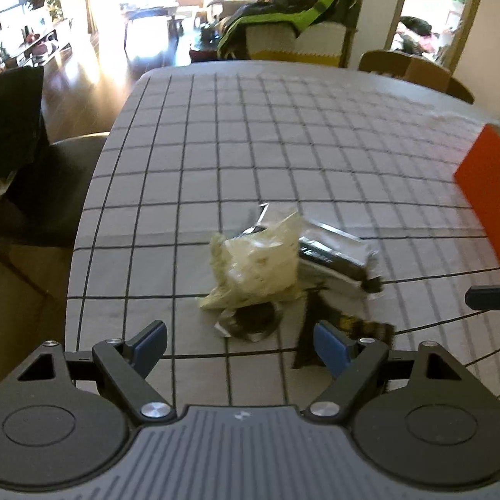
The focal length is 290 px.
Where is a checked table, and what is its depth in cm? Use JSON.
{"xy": [282, 146], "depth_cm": 32.5}
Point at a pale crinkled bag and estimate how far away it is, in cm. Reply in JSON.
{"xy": [259, 265], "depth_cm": 17.8}
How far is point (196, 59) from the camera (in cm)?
208.0
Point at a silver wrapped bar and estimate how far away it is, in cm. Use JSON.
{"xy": [336, 258], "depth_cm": 22.3}
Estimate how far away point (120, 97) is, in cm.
187.8
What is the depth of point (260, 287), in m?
0.177
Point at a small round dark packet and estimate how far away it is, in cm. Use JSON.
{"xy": [254, 321], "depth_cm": 20.6}
